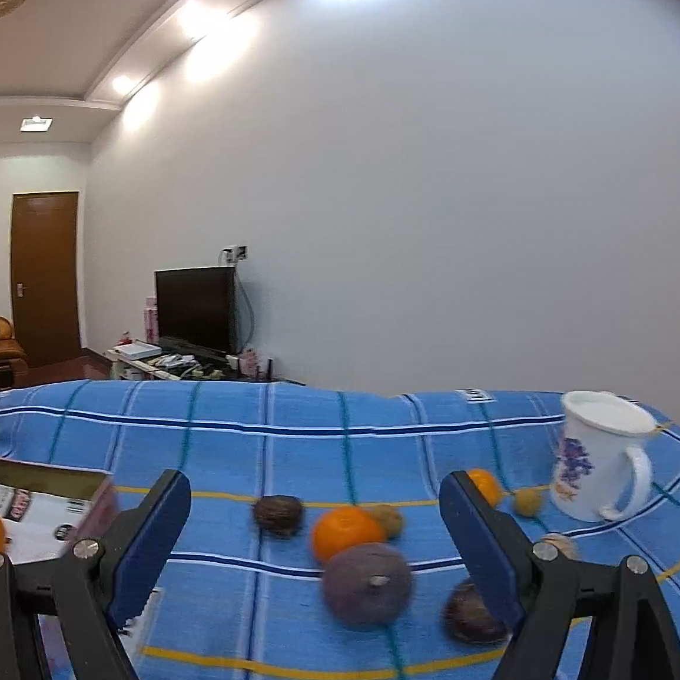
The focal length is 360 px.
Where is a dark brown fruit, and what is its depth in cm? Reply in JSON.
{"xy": [278, 516], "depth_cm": 24.3}
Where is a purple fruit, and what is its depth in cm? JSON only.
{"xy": [367, 584], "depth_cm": 15.7}
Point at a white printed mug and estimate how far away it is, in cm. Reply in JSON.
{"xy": [598, 463], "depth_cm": 22.4}
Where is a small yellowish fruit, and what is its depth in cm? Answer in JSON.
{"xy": [527, 502], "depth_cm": 25.8}
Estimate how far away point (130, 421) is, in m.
0.344
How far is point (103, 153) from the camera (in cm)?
287.1
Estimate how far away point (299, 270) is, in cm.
157.5
